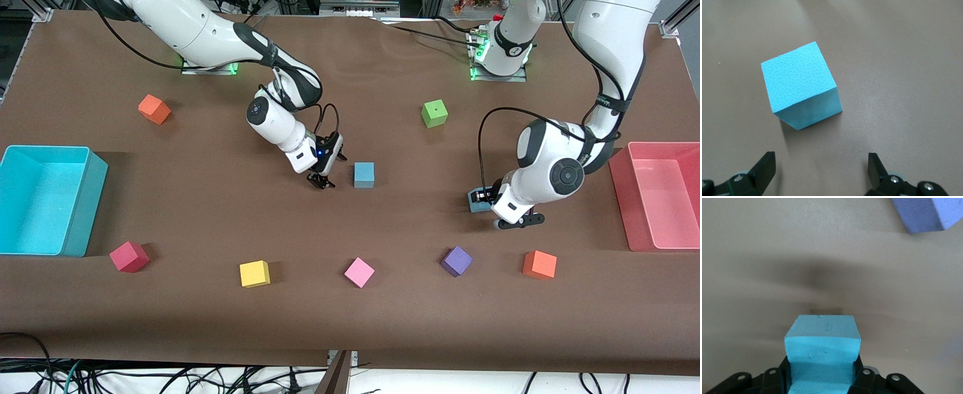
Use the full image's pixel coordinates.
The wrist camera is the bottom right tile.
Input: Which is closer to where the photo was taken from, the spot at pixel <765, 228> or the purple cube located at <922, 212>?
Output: The purple cube located at <922, 212>
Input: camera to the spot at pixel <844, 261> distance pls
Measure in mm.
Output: 197 mm
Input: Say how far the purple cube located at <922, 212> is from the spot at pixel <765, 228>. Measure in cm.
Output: 16.5 cm
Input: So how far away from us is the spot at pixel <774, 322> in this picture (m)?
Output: 0.218 m
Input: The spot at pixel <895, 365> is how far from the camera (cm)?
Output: 25.9 cm
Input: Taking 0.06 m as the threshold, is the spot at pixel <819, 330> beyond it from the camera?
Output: Yes
